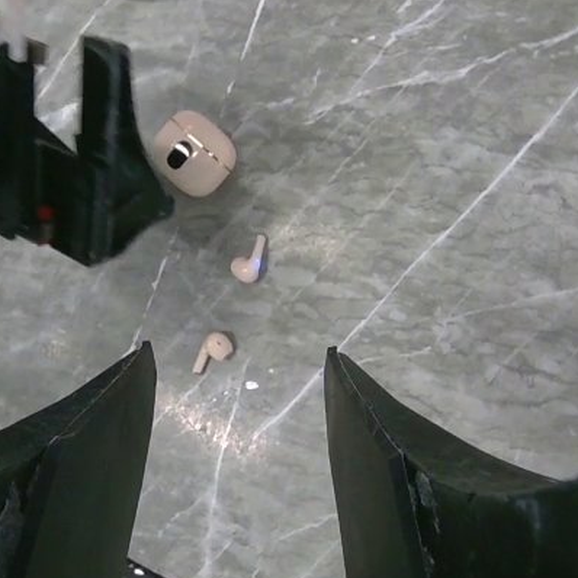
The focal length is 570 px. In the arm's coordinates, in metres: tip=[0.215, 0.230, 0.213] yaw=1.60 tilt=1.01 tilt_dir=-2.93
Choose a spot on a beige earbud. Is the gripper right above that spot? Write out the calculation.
Beige earbud: at (215, 347)
Where the gripper would land: (344, 361)
Error right in the picture ≈ -0.077 m
Error up in the picture ≈ 0.008 m
Picture right, in the arm's axes = (cos(yaw), sin(yaw)) = (cos(1.60), sin(1.60)) = (-0.029, 1.000)
Picture up, in the arm's axes = (-sin(yaw), cos(yaw)) = (-1.000, -0.029)
Move = error right × picture right + error up × picture up = -0.077 × (-0.029, 1.000) + 0.008 × (-1.000, -0.029) = (-0.006, -0.077) m
Target = tip + move = (0.215, 0.230) + (-0.006, -0.077) = (0.209, 0.153) m
Distance to move = √((-0.006)² + (-0.077)²) = 0.077 m
Lined up (within 0.02 m)? 0.077 ≥ 0.02, so no
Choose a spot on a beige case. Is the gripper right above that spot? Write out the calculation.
Beige case: at (190, 140)
Where the gripper would land: (344, 361)
Error right in the picture ≈ -0.089 m
Error up in the picture ≈ 0.137 m
Picture right, in the arm's axes = (cos(yaw), sin(yaw)) = (cos(1.60), sin(1.60)) = (-0.029, 1.000)
Picture up, in the arm's axes = (-sin(yaw), cos(yaw)) = (-1.000, -0.029)
Move = error right × picture right + error up × picture up = -0.089 × (-0.029, 1.000) + 0.137 × (-1.000, -0.029) = (-0.134, -0.093) m
Target = tip + move = (0.215, 0.230) + (-0.134, -0.093) = (0.081, 0.137) m
Distance to move = √((-0.134)² + (-0.093)²) = 0.163 m
Lined up (within 0.02 m)? 0.163 ≥ 0.02, so no
